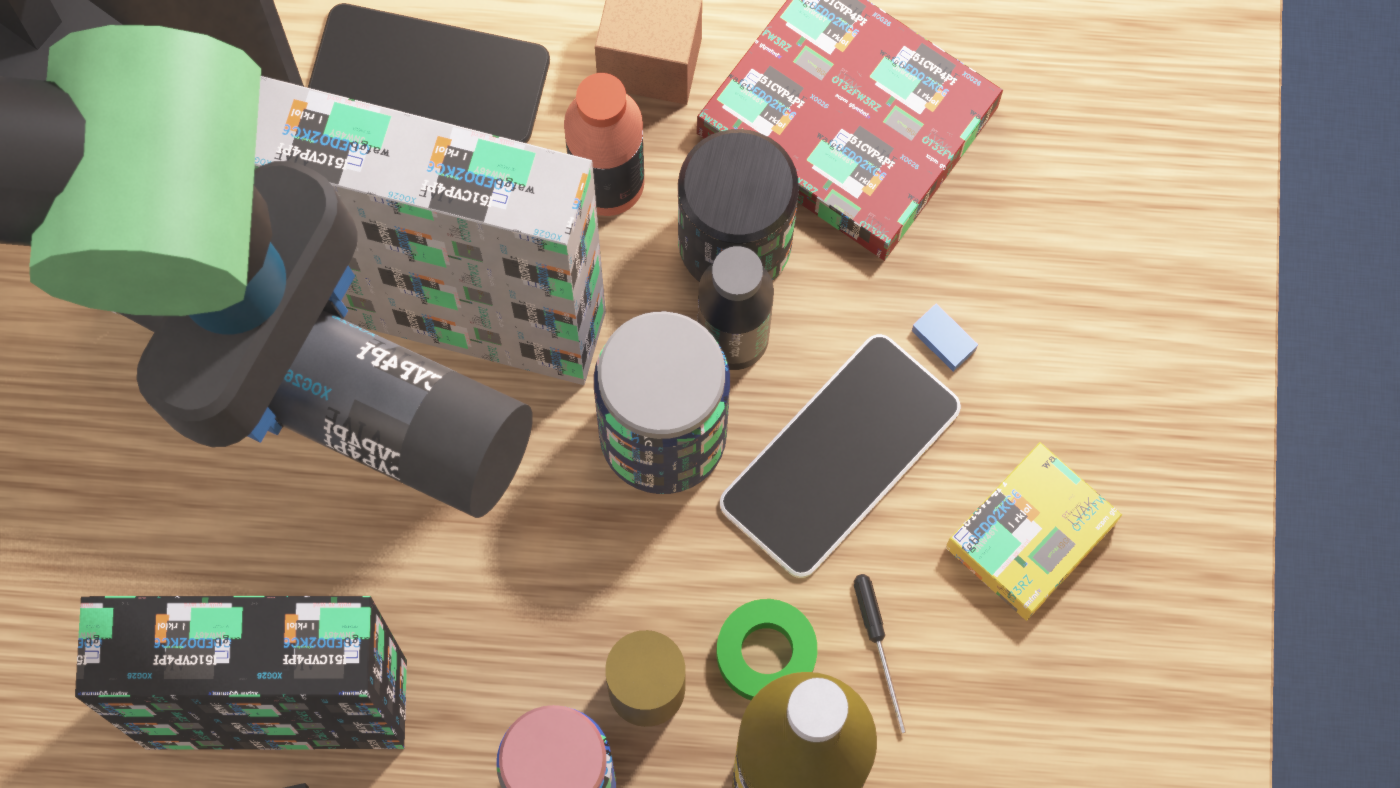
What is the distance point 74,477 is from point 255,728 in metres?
0.235

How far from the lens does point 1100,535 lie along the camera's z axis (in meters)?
1.663

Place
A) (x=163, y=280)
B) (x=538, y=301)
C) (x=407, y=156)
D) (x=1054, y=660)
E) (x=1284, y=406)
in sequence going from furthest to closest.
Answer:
(x=1284, y=406), (x=1054, y=660), (x=538, y=301), (x=407, y=156), (x=163, y=280)

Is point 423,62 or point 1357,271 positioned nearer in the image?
point 423,62

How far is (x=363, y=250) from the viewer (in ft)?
5.116

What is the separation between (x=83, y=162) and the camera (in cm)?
105.4

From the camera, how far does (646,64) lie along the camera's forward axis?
171.5 centimetres

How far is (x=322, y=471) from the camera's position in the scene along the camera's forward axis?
1.700 meters

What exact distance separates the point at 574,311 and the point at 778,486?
0.206 metres

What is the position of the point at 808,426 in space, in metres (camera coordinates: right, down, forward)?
(0.069, 0.021, 1.702)

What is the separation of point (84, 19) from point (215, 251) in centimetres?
76.7

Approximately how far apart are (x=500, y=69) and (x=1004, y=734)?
1.774ft

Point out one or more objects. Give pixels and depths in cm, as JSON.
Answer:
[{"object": "bottle", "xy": [805, 735], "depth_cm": 135.9}, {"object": "phone", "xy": [432, 70], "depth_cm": 176.5}]

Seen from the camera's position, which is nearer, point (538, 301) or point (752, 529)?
point (538, 301)

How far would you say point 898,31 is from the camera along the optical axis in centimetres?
174.8

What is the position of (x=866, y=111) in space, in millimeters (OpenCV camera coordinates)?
(107, -182, 1733)

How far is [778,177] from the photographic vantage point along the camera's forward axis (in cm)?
163.8

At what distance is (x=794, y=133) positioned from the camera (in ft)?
5.671
